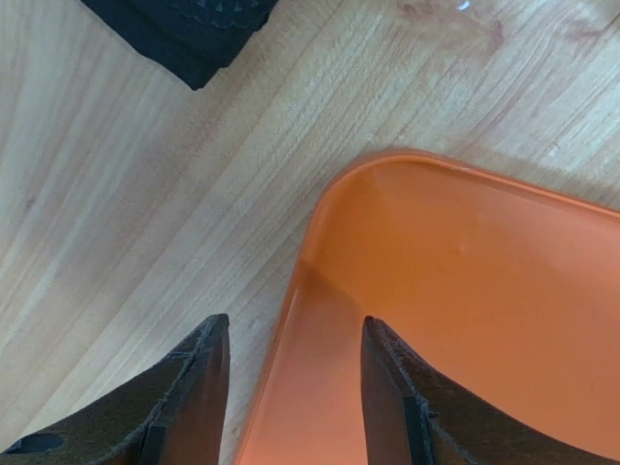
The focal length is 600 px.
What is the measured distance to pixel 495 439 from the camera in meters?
0.07

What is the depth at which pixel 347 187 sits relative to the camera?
14.9cm

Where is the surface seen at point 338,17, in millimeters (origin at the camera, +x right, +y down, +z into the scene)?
(6, -48, 137)

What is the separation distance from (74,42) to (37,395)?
0.11m

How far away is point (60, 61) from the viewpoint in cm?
14.6

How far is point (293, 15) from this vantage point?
138 millimetres

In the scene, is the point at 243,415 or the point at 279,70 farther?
the point at 243,415

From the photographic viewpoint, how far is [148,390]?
93 mm

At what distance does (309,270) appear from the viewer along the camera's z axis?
157mm

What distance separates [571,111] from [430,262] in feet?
0.16

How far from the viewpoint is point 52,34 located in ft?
0.47

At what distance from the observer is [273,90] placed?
14.4 cm

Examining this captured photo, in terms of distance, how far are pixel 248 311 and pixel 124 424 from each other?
8.5 centimetres

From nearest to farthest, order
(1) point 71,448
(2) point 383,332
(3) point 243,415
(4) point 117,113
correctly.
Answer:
(1) point 71,448, (2) point 383,332, (4) point 117,113, (3) point 243,415

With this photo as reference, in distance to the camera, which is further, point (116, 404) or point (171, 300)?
point (171, 300)

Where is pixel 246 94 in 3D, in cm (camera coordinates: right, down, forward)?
(-1.5, -3.3, 14.5)

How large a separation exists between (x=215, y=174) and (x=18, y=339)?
81 millimetres

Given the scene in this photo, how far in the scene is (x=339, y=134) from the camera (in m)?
0.15

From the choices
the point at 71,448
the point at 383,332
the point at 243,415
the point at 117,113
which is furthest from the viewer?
the point at 243,415

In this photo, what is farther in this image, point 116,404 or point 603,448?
point 603,448

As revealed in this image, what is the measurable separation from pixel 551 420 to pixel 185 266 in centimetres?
10.8

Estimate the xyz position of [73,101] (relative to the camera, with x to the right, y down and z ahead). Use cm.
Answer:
(-5.9, -3.3, 14.9)

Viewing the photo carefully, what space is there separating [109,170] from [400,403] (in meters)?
0.10
